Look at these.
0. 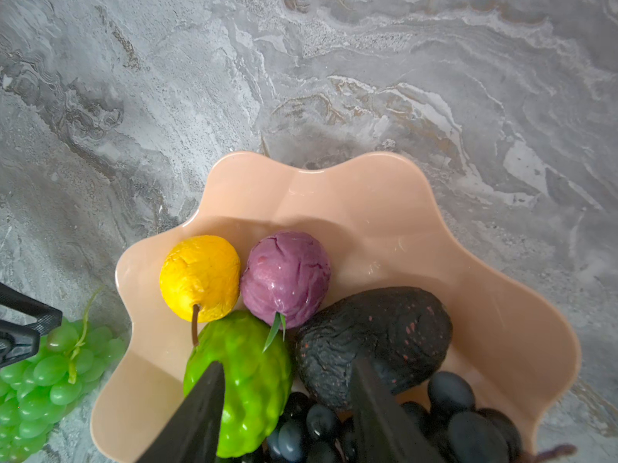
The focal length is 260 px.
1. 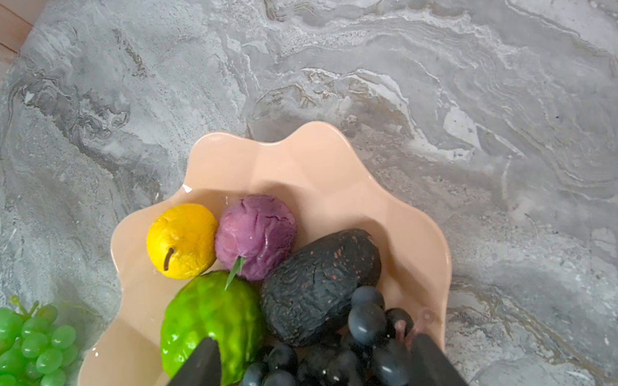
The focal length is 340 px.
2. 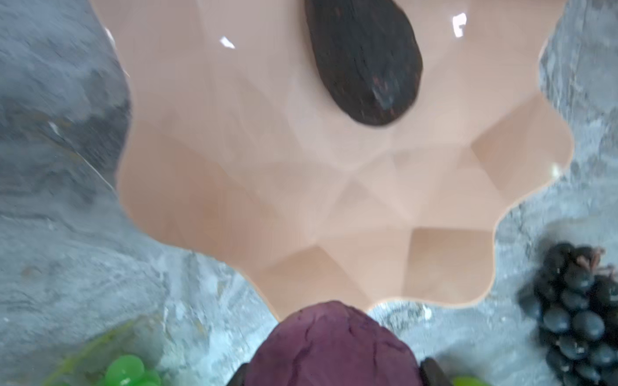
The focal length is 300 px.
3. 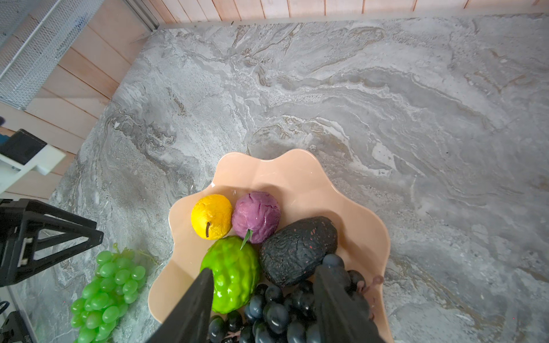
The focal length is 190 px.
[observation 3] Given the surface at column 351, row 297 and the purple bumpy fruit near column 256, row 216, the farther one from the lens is the purple bumpy fruit near column 256, row 216.
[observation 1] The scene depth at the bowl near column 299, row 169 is 25.2 cm.
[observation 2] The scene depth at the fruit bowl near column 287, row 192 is 18.8 cm.
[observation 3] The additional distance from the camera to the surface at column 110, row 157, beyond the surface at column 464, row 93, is 22.0 cm.
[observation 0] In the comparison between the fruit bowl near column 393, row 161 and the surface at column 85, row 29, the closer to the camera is the fruit bowl near column 393, row 161.
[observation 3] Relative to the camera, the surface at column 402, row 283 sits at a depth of 19.6 cm.
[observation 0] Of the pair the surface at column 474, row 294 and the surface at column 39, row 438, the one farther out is the surface at column 39, row 438.
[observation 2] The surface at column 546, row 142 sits 17.0 cm from the camera.
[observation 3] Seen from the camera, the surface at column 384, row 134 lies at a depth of 24.9 cm.
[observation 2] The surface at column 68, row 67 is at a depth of 19.0 cm.
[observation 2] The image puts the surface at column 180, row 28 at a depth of 15.8 cm.
